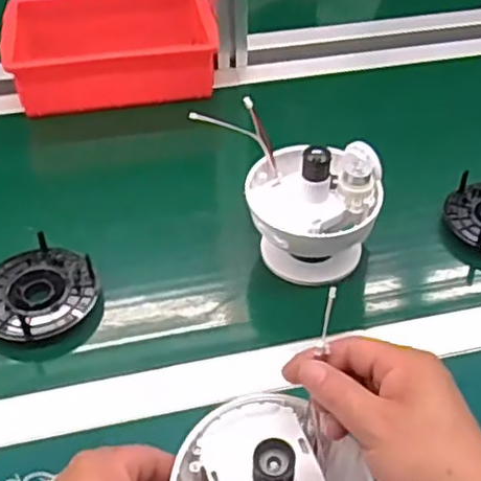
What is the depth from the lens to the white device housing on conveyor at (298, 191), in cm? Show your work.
Opposite edges: (245, 96), (341, 280)
Actual span across the line of sight ≈ 18.8 cm
Span in pixels = sqrt((341 - 245)^2 + (280 - 96)^2) = 208 px
Focal length ≈ 690 px
Depth = focal length * actual span / span in pixels = 690 * 18.8 / 208 = 62.4 cm
